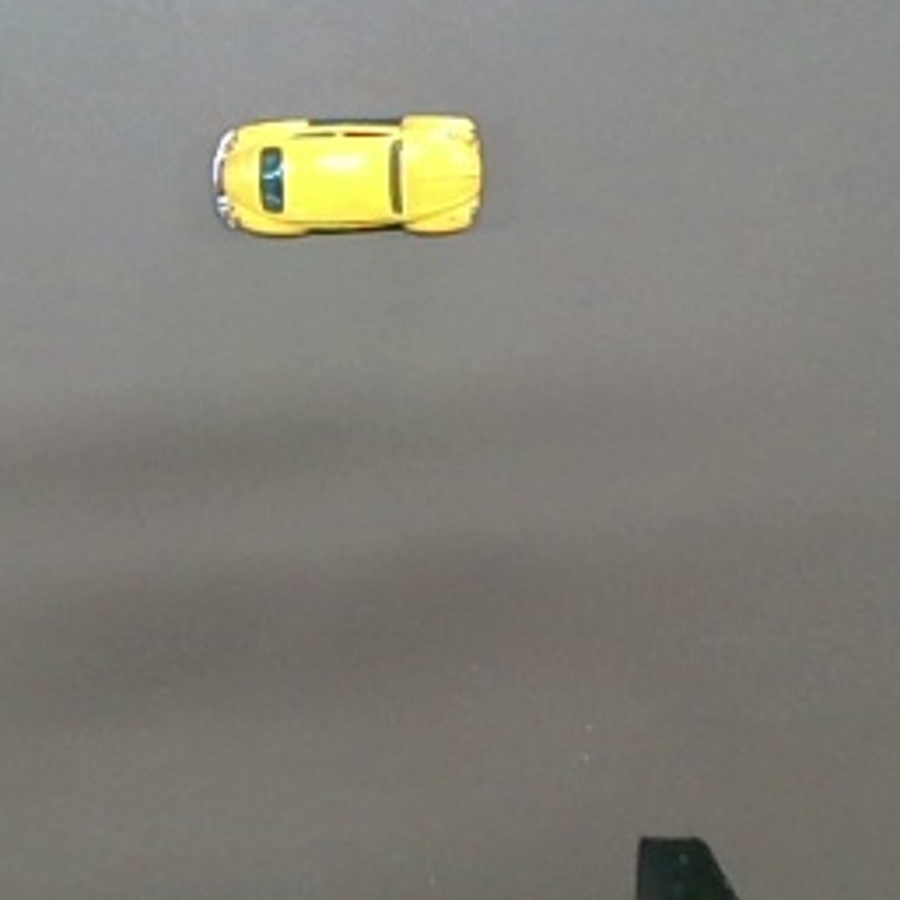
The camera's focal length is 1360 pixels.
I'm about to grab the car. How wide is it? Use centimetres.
4.5
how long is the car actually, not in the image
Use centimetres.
10.8
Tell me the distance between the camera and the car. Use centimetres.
54.2
